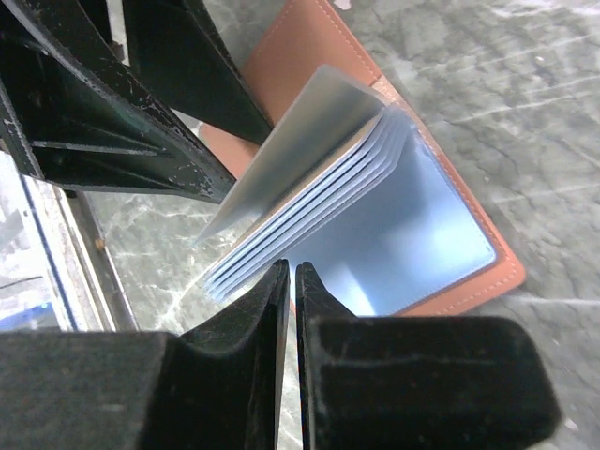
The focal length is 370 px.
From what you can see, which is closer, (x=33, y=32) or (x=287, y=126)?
(x=33, y=32)

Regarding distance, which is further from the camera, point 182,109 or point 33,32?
point 182,109

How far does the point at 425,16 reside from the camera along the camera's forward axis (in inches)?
5.99

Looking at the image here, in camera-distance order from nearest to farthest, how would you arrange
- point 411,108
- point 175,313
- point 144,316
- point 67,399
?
point 67,399
point 411,108
point 175,313
point 144,316

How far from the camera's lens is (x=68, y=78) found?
12.5cm

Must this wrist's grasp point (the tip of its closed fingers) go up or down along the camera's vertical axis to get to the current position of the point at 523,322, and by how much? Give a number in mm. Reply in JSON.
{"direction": "down", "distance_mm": 23}

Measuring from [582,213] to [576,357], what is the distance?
5.5 centimetres

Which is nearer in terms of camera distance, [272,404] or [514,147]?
[272,404]

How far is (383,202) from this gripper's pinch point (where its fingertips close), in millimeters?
45

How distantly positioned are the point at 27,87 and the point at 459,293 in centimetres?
17.6

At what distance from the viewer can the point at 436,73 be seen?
0.152 meters

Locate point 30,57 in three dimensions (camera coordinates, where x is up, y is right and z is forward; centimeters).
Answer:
(5.3, -8.9, 11.8)

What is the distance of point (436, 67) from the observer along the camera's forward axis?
0.499ft

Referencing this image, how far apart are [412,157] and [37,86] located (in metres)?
0.140

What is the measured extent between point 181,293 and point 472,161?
20.3cm

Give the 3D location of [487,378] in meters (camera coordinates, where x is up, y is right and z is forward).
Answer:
(-0.013, 0.015, 0.031)

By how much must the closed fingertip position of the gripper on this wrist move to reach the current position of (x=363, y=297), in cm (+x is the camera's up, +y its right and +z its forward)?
(-1.9, 3.0, 2.4)

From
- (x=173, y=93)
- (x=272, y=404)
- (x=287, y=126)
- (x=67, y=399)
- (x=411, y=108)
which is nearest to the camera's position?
(x=67, y=399)

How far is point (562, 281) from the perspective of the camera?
13.7cm

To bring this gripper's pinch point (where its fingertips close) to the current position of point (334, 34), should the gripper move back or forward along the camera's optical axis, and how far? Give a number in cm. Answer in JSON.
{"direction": "forward", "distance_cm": 2.2}

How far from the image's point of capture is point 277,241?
0.129 meters

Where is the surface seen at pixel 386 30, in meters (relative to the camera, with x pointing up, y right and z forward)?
(0.085, 0.035, 0.161)

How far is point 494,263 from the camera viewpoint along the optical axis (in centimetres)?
14.5

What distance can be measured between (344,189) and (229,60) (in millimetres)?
95

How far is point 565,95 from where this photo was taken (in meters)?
0.130

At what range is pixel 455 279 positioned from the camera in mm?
152

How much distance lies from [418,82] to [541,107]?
0.157 feet
